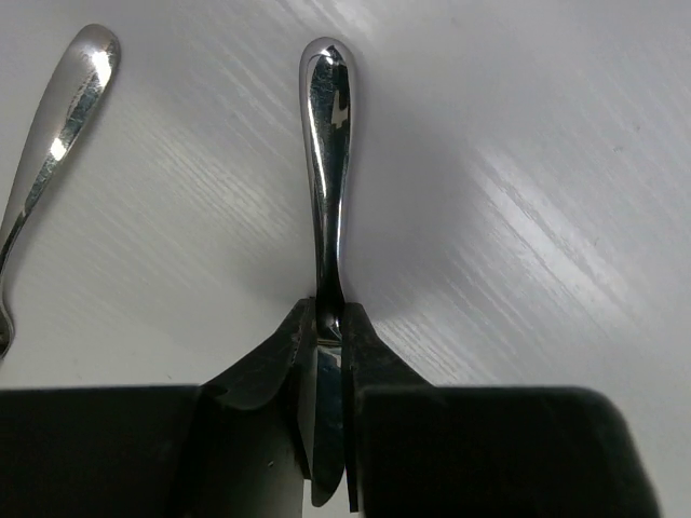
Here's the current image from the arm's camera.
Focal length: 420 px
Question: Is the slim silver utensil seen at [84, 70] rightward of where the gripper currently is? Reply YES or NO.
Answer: NO

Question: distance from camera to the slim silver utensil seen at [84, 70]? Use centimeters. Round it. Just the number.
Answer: 12

